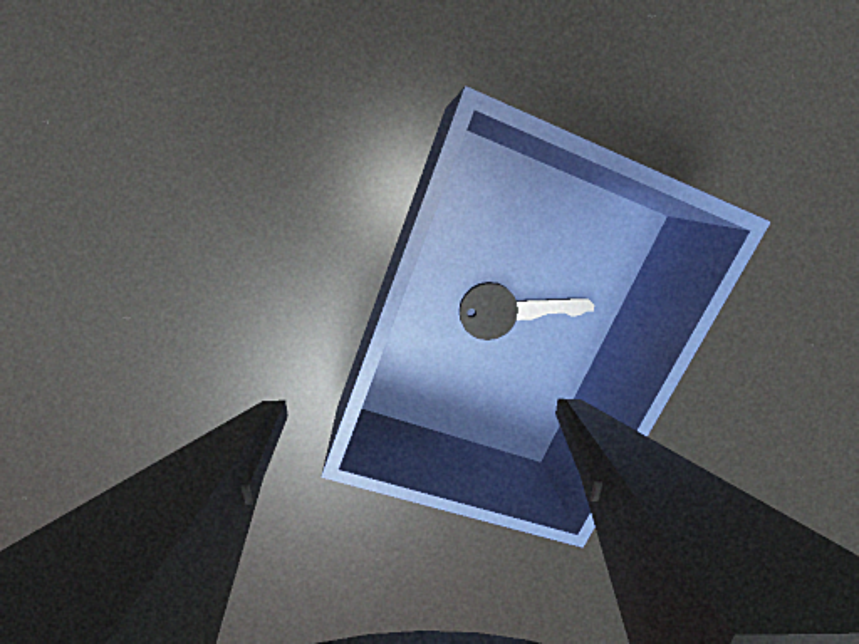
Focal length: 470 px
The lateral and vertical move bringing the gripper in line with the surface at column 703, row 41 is 4.3 inches to the right and 3.5 inches up.
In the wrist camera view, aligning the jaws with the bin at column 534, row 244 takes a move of 1.8 inches to the right and 0.6 inches up.
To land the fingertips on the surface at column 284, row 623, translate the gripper 3.0 inches to the left, 7.2 inches down and 2.0 inches forward.
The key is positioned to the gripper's right.
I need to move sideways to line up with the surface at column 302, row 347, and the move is 2.1 inches to the left.
